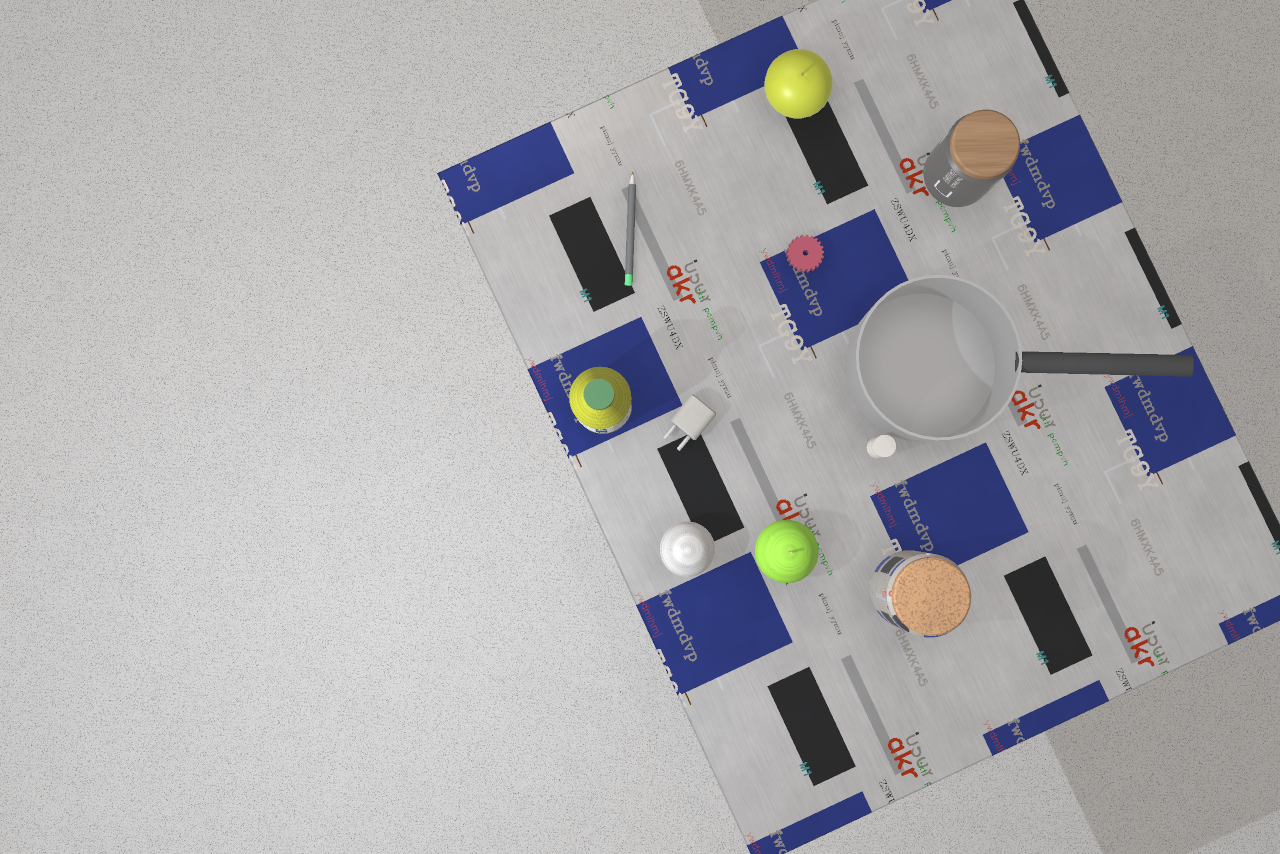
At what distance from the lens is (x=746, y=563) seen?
5.069ft

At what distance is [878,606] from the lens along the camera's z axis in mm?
1502

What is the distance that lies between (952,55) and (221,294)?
1224mm

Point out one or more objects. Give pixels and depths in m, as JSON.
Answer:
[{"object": "jar", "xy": [972, 158], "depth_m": 1.427}]

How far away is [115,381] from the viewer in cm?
224.2

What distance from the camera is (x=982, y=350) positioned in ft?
5.094

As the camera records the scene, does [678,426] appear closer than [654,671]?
Yes

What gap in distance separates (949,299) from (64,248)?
1.433 meters

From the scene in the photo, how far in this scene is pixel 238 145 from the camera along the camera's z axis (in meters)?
2.262

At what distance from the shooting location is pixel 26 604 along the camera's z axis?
7.293 feet

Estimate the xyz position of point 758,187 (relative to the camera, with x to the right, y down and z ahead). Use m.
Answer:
(0.130, -0.262, 1.567)

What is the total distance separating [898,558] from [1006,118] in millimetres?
457

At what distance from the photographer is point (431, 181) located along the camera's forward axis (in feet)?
7.406

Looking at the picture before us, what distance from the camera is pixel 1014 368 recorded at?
4.839 feet

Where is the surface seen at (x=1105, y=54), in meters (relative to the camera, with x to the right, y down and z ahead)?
(0.737, -0.590, 2.265)

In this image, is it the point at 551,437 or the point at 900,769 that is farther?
the point at 551,437

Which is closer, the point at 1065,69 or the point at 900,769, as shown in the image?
the point at 900,769

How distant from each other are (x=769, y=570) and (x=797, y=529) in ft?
0.170
